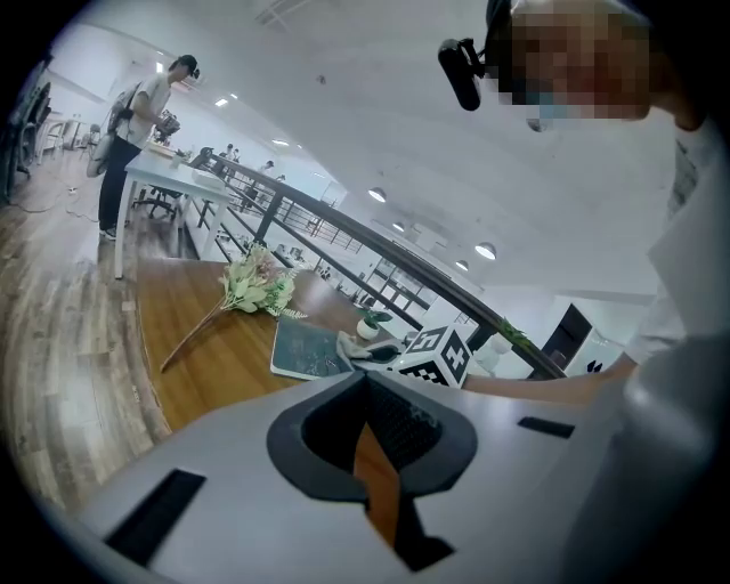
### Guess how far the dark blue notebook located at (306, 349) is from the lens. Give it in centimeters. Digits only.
29.5

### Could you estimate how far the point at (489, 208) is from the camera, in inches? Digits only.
118.2

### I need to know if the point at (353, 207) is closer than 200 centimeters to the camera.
no

